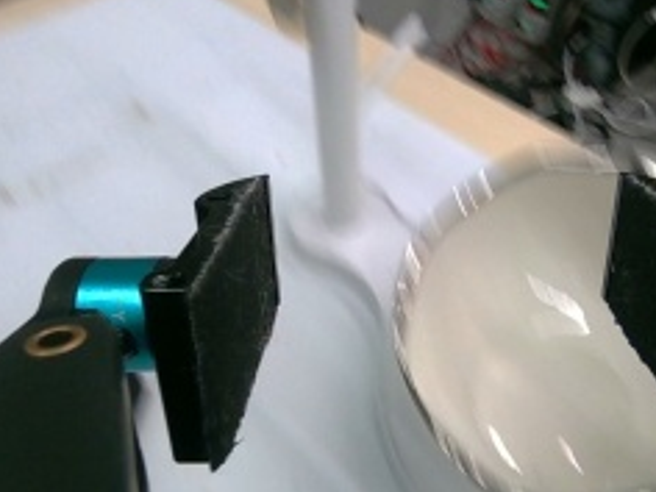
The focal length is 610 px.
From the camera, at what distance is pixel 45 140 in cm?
40.8

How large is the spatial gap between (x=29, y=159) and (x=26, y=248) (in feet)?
0.25

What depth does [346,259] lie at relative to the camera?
307 millimetres

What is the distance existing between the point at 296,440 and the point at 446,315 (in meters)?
0.09

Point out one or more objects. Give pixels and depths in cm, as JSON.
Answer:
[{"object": "post", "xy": [337, 73], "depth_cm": 25.1}]

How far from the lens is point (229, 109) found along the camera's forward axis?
41.8 centimetres

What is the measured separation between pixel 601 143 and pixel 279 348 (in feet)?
4.26

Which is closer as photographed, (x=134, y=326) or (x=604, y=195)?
(x=134, y=326)

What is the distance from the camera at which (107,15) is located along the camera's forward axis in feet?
1.67

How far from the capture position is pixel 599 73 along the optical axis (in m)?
1.46

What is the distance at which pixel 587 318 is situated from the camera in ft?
0.79

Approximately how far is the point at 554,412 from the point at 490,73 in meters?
1.47

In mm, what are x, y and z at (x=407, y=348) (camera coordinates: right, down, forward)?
(28, 35, 205)

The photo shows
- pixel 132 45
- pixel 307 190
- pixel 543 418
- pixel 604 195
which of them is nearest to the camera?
pixel 604 195

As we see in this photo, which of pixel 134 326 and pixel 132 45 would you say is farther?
pixel 132 45

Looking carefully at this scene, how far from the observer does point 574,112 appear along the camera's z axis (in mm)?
1426

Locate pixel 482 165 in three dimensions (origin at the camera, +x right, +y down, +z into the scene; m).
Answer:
(0.095, -0.050, 0.364)

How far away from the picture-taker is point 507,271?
0.772ft
